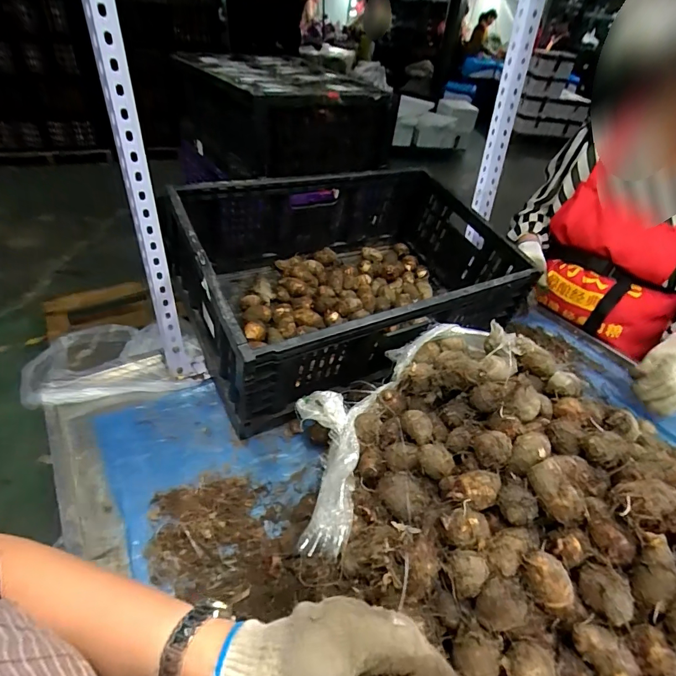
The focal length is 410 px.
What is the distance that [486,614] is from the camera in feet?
1.141

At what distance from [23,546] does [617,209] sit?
1.059 m

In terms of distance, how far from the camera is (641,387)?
2.419 feet

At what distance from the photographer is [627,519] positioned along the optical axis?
366 millimetres

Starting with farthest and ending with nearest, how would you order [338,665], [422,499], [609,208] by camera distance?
[609,208] → [422,499] → [338,665]

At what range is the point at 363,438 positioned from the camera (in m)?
0.537

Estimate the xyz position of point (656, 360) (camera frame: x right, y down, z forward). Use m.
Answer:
(0.565, 0.041, 0.731)

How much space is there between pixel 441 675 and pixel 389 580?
11.2cm

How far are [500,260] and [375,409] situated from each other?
1.581ft

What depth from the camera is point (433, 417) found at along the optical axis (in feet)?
1.741

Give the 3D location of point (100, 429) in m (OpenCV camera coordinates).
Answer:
(-0.387, 0.149, 0.674)

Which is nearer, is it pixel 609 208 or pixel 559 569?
pixel 559 569

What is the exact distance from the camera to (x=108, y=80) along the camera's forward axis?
0.459 m

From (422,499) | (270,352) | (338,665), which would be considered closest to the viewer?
(338,665)

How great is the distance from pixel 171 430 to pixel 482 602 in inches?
20.72

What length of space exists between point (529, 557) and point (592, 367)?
65.6 cm

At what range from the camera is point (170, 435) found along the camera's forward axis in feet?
2.235

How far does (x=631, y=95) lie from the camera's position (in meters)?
0.811

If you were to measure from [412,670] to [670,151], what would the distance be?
1036 mm

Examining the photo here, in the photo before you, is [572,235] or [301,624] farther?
[572,235]

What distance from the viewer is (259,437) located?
0.698 metres

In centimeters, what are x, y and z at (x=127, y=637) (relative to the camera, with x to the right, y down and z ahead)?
(-14.4, 20.5, 28.3)

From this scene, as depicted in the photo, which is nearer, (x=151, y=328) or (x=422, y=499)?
(x=422, y=499)
